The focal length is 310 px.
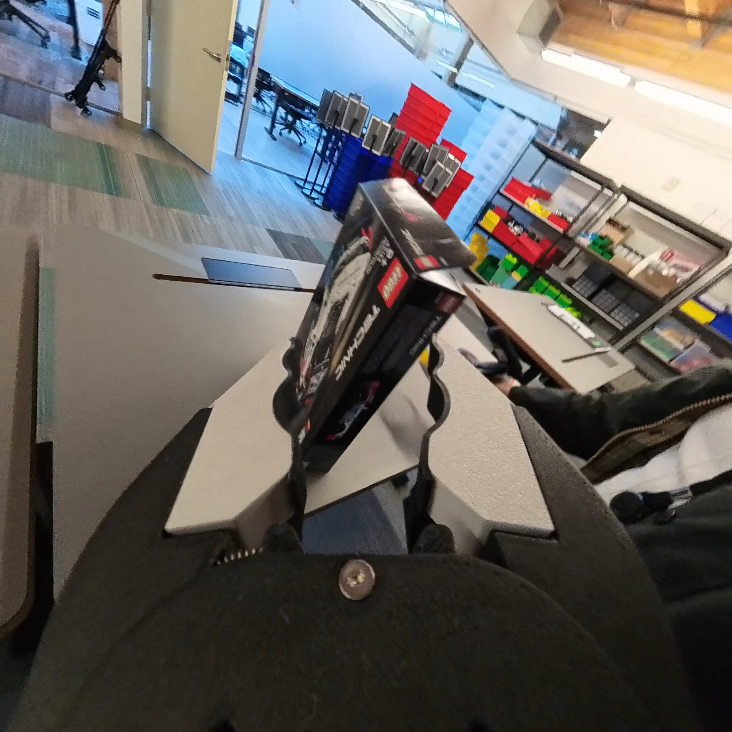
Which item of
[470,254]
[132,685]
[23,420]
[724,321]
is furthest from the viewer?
[724,321]

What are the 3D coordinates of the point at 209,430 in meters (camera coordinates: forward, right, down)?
(0.084, -0.043, 0.018)

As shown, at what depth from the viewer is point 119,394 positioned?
470 millimetres

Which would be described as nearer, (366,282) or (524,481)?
(524,481)

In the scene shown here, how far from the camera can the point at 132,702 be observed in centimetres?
3.9

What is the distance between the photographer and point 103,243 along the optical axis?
0.674 meters

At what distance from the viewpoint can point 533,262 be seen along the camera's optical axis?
4.126 metres

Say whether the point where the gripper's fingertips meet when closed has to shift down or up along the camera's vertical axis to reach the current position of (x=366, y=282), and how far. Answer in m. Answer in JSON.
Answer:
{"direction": "up", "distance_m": 0.062}

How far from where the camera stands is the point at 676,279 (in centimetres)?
320.2

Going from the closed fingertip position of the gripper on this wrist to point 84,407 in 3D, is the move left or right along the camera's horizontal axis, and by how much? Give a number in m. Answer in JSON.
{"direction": "left", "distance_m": 0.399}

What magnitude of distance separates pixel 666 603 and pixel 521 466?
350 mm

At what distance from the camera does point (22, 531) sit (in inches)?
13.82

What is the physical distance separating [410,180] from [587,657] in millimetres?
5043

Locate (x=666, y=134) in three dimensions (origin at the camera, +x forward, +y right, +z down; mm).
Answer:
(3601, 3521, -2720)

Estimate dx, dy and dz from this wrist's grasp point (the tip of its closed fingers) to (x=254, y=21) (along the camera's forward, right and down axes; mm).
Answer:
(3009, -1144, -3532)

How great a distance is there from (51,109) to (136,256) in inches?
132.12

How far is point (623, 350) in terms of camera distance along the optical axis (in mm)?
3779

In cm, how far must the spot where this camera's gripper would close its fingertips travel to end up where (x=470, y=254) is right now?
13.1

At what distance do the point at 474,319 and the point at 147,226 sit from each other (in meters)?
3.143

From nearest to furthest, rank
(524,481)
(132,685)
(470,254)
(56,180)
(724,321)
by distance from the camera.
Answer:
1. (132,685)
2. (524,481)
3. (470,254)
4. (56,180)
5. (724,321)

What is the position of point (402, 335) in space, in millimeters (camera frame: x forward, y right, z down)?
(263, 32, -26)

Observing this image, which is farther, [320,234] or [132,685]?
[320,234]

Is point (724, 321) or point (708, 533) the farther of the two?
point (724, 321)

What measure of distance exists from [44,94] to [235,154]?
1.689 meters

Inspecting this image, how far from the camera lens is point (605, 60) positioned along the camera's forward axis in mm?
3966

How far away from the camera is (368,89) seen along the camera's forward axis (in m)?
3.990

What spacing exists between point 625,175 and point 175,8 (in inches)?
200.22
